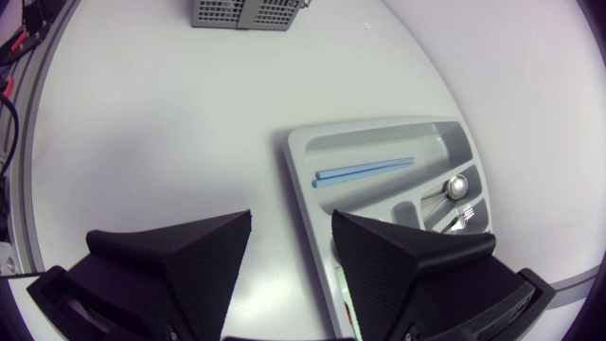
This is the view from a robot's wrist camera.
Comparing the blue sticks @ (x=365, y=170) with the spoon @ (x=456, y=186), the nearer to the camera is the blue sticks.
Along the camera's viewing axis, the basket @ (x=247, y=14) is 22.6 centimetres out.
Point (x=216, y=264) appears at a camera distance of 7.6 centimetres.
Point (x=408, y=64) lies at roughly 41.8 centimetres from the camera.
From where the picture was taken, the organizer @ (x=303, y=152) is about 18.1 centimetres away.
